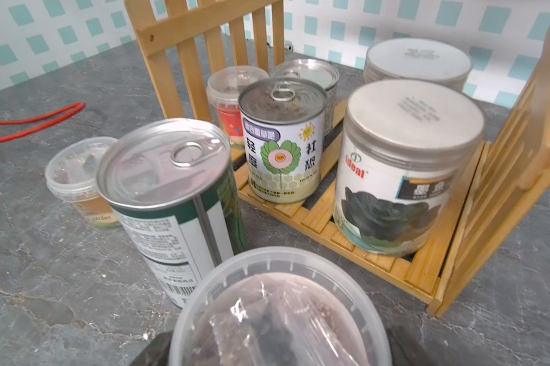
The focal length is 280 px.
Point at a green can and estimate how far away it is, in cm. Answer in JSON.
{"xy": [164, 175], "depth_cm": 15.9}
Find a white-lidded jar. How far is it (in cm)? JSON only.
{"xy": [414, 126], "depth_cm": 17.1}
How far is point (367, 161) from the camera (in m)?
0.183
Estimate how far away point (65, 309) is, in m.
0.230
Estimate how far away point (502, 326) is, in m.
0.209
